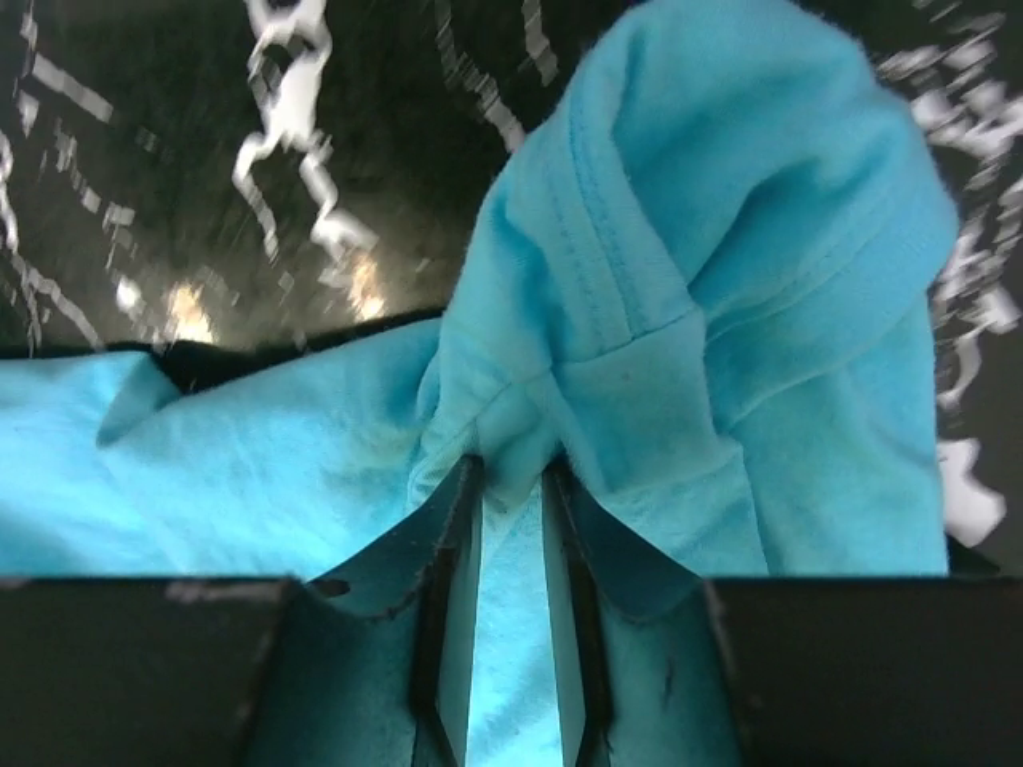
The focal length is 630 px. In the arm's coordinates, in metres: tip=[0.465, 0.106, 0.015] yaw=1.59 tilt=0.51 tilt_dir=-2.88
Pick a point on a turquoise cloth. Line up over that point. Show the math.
Turquoise cloth: pixel (688, 310)
Going straight down, the gripper lands at: (510, 471)
Error right in the picture ≈ 0.037 m
Error up in the picture ≈ 0.042 m
Picture right, in the arm's axes = (cos(yaw), sin(yaw)) = (cos(1.59), sin(1.59)) = (-0.019, 1.000)
Picture up, in the arm's axes = (-sin(yaw), cos(yaw)) = (-1.000, -0.019)
Move = error right * picture right + error up * picture up = 0.037 * (-0.019, 1.000) + 0.042 * (-1.000, -0.019) = (-0.043, 0.036) m
Target = tip + move = (0.465, 0.106) + (-0.043, 0.036) = (0.422, 0.142) m
Distance to move = sqrt((-0.043)^2 + 0.036^2) = 0.056 m
Lined up before the move (within 0.02 m)? 0.056 >= 0.02, so no
